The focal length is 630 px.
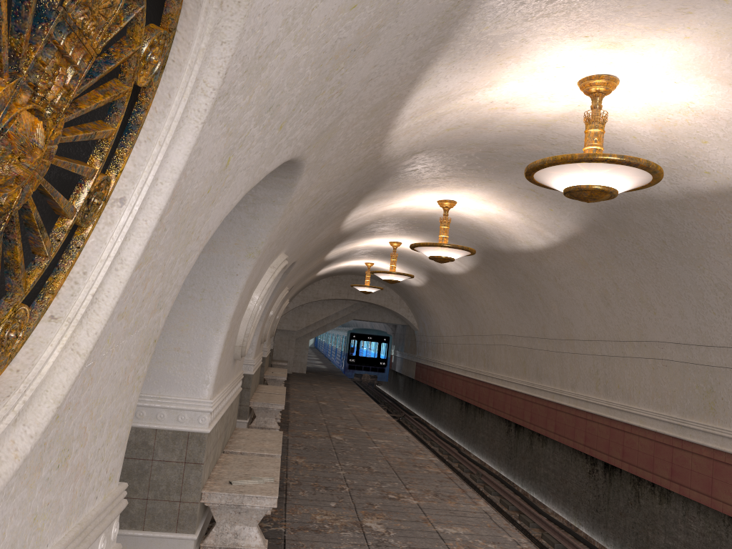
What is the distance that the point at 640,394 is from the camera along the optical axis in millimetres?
8968

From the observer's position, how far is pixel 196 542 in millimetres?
5095

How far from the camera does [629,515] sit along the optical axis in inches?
360

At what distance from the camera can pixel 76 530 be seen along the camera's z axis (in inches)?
72.5

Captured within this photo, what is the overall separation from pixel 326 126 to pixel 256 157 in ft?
3.23

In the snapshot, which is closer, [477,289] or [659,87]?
[659,87]

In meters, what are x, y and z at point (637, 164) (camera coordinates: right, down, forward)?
(1.89, -0.77, 4.41)

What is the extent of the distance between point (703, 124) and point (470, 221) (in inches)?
224

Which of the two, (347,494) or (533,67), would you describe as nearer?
(533,67)

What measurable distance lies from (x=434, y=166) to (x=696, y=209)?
110 inches

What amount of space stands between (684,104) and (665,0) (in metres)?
1.53

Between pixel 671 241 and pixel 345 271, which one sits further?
pixel 345 271

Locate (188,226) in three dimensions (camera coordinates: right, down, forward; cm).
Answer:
(-61, -17, 217)

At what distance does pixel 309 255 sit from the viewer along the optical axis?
10.9 meters

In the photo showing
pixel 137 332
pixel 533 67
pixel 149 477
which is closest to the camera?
pixel 137 332

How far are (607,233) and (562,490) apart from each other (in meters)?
5.43

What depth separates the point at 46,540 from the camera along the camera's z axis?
1632mm

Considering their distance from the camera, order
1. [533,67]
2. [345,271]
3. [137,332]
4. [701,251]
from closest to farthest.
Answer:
[137,332], [533,67], [701,251], [345,271]

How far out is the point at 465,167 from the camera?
766cm

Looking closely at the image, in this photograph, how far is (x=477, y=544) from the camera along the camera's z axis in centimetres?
603

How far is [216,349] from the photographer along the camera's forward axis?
16.6 ft

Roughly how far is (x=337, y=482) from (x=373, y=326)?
29.1 m

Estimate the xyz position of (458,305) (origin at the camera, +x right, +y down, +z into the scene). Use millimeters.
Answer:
(2523, 848, 17280)
